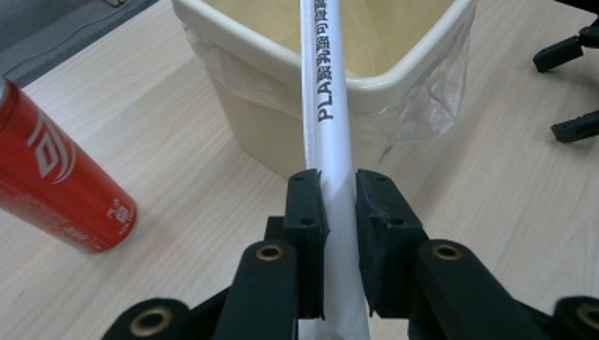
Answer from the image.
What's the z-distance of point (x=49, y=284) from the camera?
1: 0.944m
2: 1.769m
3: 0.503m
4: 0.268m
4: 0.268m
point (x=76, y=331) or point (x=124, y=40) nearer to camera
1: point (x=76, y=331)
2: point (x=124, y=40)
1: point (x=76, y=331)
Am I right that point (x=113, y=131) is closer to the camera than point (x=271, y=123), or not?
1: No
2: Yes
1: No
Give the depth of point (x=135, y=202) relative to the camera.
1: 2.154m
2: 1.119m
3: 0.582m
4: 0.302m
4: 0.302m
